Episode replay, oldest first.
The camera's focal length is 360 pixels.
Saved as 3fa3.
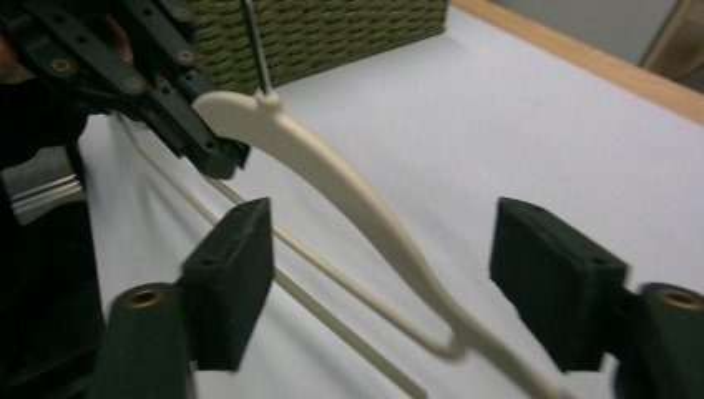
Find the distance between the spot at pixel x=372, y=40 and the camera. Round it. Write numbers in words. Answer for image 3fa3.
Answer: Forty-two centimetres.
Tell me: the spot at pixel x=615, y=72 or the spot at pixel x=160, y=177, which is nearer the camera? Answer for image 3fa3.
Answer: The spot at pixel x=160, y=177.
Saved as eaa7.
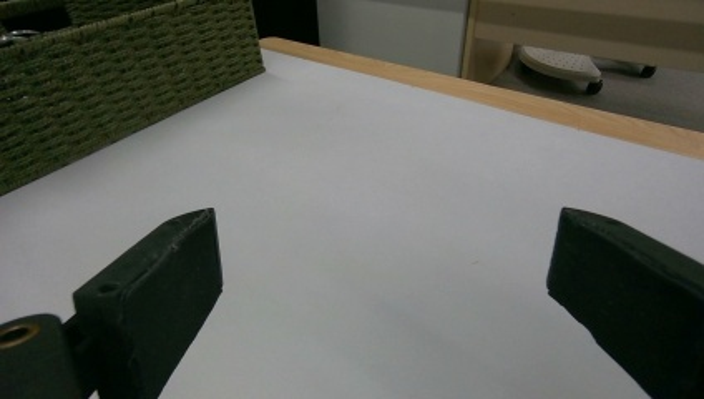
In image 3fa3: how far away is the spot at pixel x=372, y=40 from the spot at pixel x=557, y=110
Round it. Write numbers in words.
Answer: Twenty-one centimetres.
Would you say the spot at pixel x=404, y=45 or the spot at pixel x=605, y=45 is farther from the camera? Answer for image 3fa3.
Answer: The spot at pixel x=605, y=45.
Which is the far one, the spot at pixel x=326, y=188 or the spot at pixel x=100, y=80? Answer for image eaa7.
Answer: The spot at pixel x=100, y=80.
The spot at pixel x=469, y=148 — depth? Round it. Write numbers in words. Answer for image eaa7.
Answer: Thirty-six centimetres.
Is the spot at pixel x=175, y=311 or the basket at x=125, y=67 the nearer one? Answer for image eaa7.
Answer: The spot at pixel x=175, y=311.
